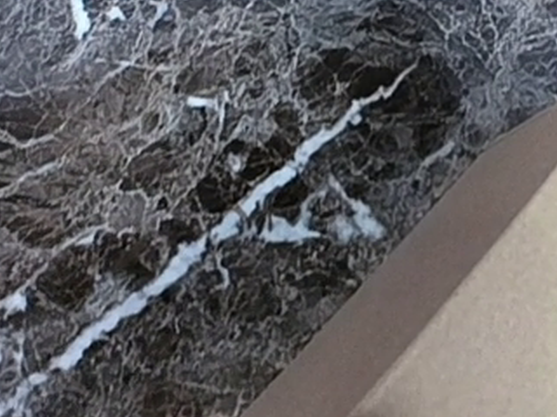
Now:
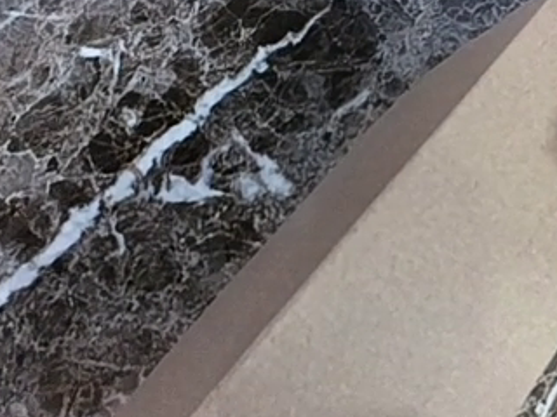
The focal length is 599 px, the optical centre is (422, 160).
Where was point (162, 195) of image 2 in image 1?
[264, 235]
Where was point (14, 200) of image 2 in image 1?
[126, 235]
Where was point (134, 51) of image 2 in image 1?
[238, 102]
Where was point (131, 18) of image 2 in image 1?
[234, 71]
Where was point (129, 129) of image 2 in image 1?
[234, 173]
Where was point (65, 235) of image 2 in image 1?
[173, 268]
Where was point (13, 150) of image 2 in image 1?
[125, 189]
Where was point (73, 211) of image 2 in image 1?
[182, 246]
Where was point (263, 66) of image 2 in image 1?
[357, 118]
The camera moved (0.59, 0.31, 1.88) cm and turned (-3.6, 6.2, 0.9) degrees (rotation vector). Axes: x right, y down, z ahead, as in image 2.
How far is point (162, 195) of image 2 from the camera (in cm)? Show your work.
Same point in image 1: (264, 235)
Lens distortion: too large to triangulate
Depth: about 17.3 cm
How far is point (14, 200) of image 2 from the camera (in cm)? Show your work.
Same point in image 1: (126, 235)
Lens distortion: too large to triangulate
Depth: about 15.0 cm
